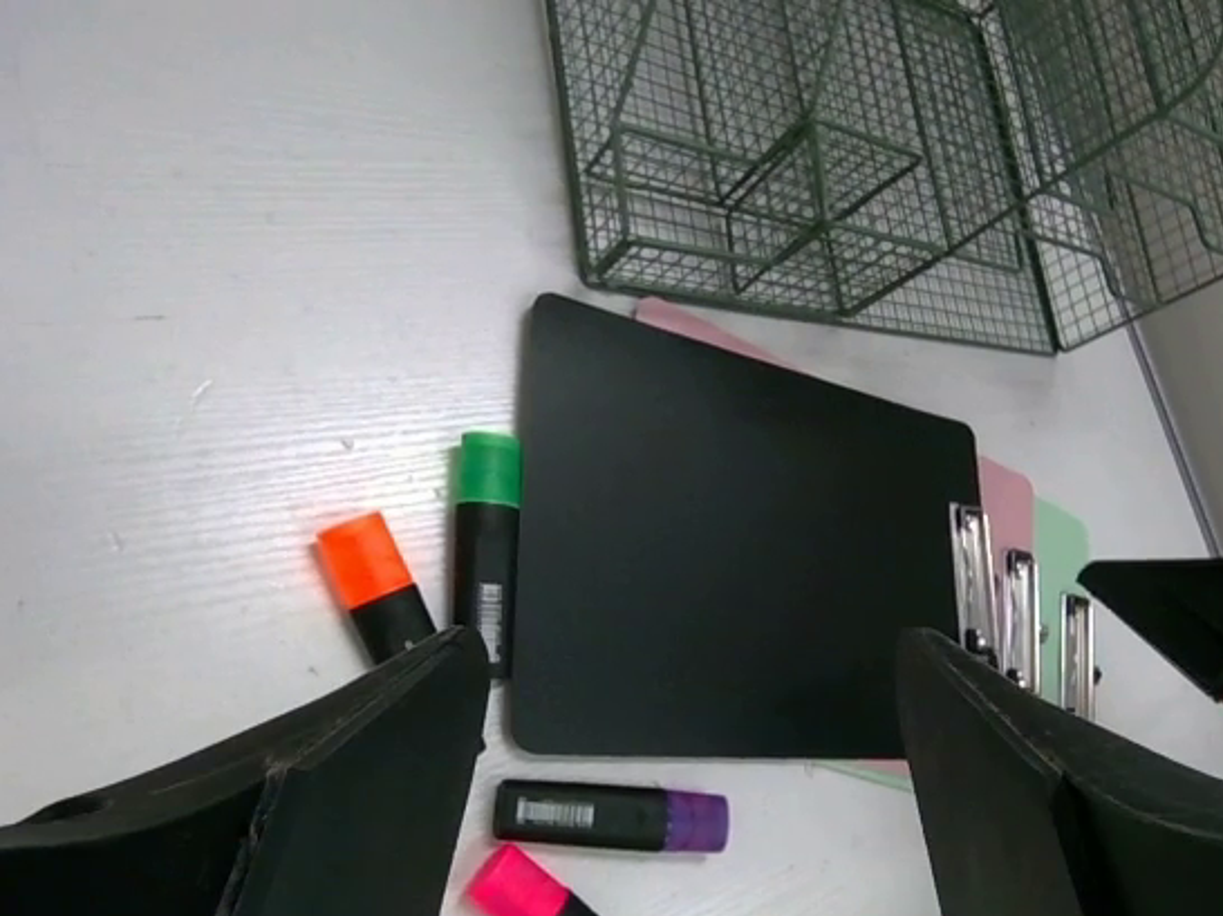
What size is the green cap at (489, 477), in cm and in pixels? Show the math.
Actual size ≈ 3.0 cm
Edge pixels: (489, 433), (489, 502)
Size in the image = 502 − 433 = 69 px
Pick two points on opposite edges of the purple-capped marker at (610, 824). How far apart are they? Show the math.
Actual size ≈ 2.4 cm
Edge pixels: (609, 848), (614, 788)
Size in the image = √((614 − 609)² + (848 − 788)²) = 60 px
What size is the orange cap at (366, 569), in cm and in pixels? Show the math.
Actual size ≈ 3.1 cm
Edge pixels: (344, 523), (379, 596)
Size in the image = √((379 − 344)² + (596 − 523)²) = 81 px
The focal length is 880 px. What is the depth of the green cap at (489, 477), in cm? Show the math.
Depth = focal length × actual size / size in the image = 880 × 3.0 / 69 = 38.3 cm
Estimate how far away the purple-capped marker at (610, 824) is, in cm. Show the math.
Depth = focal length × actual size / size in the image = 880 × 2.4 / 60 = 35.2 cm
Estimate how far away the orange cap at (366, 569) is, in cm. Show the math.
Depth = focal length × actual size / size in the image = 880 × 3.1 / 81 = 33.7 cm
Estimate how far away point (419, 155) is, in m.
0.403
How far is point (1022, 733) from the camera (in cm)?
9.4
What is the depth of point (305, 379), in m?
0.351
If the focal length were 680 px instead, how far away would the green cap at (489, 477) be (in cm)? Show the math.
Depth = focal length × actual size / size in the image = 680 × 3.0 / 69 = 29.6 cm
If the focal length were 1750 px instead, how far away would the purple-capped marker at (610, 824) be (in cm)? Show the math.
Depth = focal length × actual size / size in the image = 1750 × 2.4 / 60 = 70.0 cm
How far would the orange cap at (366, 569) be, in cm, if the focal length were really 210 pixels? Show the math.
Depth = focal length × actual size / size in the image = 210 × 3.1 / 81 = 8.0 cm
